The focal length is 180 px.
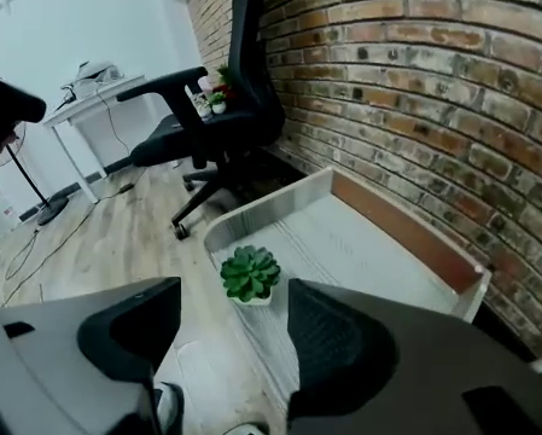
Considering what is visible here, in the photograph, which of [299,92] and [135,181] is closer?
[299,92]

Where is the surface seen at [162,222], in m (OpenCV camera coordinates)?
(-0.589, 0.045, 0.900)

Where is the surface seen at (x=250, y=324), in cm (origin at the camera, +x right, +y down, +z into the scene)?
(-2.3, 14.6, 23.8)

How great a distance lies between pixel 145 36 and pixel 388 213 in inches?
79.84

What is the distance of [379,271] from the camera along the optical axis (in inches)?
10.72

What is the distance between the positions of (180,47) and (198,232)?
165.2 cm

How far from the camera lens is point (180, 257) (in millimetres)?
741

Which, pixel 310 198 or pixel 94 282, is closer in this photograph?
pixel 310 198

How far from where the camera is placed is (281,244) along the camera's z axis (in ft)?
1.067

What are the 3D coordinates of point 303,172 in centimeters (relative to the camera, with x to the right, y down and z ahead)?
(16.5, -22.0, 89.8)

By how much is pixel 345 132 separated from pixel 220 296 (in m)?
0.714

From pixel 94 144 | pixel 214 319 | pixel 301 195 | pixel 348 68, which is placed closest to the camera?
pixel 301 195

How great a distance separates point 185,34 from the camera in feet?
3.365

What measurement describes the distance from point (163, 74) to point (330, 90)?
1.557m

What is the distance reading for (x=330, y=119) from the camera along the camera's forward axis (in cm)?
59.9

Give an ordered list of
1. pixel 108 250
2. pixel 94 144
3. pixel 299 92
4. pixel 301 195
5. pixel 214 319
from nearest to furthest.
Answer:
pixel 301 195 → pixel 214 319 → pixel 299 92 → pixel 108 250 → pixel 94 144

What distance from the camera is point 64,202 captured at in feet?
3.737

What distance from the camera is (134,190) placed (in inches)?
45.85

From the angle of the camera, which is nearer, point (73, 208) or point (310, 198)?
point (310, 198)

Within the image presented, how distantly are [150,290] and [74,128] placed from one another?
2.108 m

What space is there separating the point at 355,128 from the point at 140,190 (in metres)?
1.403

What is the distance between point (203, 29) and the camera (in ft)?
2.909

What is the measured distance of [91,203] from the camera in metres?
1.102
